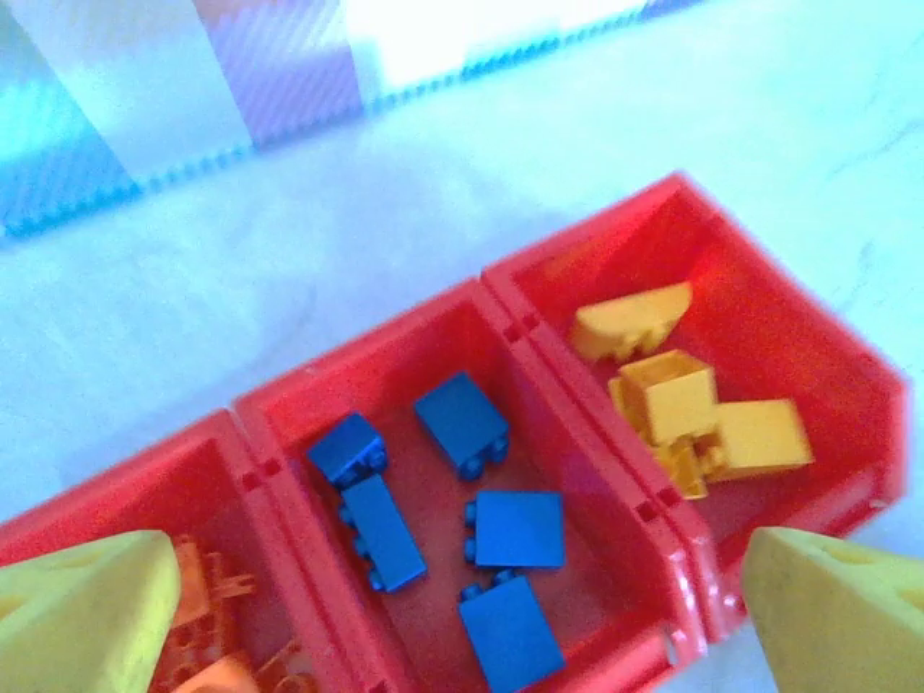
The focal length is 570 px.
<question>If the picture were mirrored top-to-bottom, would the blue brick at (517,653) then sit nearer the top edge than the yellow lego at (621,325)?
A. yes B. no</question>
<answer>A</answer>
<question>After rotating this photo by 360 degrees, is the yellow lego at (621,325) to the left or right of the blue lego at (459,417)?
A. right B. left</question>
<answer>A</answer>
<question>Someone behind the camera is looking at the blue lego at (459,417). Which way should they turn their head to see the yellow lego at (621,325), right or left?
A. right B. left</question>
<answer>A</answer>
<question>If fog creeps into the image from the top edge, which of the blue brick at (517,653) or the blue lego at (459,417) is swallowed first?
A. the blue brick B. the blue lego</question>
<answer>B</answer>
